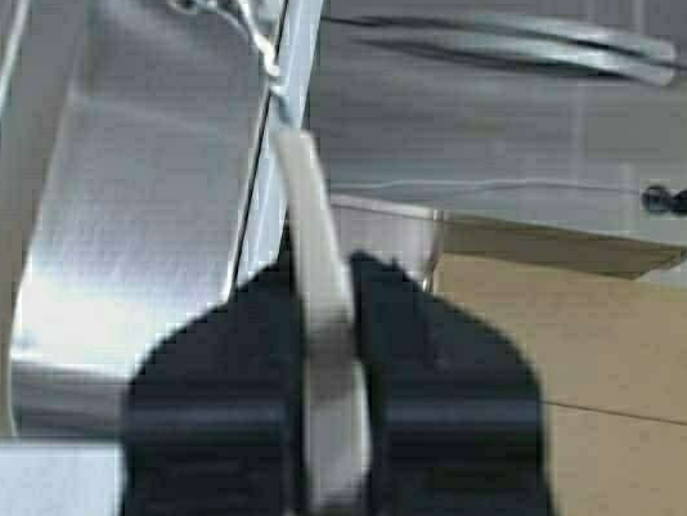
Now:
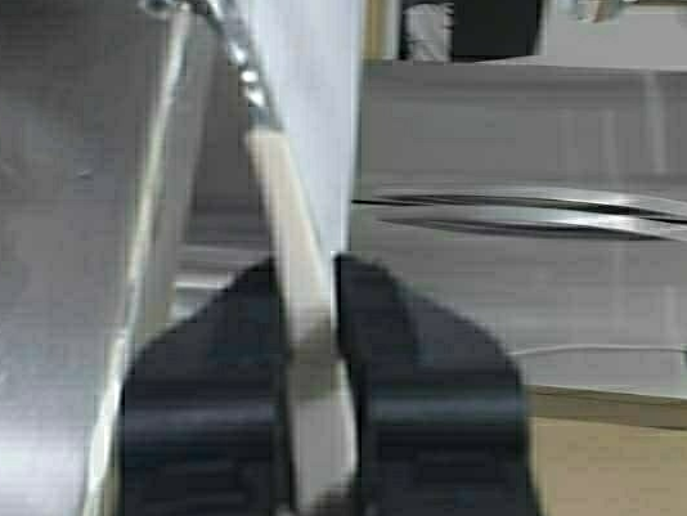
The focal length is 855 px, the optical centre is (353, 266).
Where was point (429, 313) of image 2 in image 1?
on the gripper
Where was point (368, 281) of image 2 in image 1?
on the gripper
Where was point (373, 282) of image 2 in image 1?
on the gripper
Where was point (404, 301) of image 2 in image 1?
on the gripper
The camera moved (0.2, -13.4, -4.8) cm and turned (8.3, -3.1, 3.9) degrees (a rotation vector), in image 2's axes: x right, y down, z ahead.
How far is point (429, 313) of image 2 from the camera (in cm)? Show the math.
Match in image 1: it moves with the camera, so can't triangulate
Estimated depth: about 10.4 cm
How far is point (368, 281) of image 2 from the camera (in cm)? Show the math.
Match in image 1: it moves with the camera, so can't triangulate
Estimated depth: about 11.7 cm
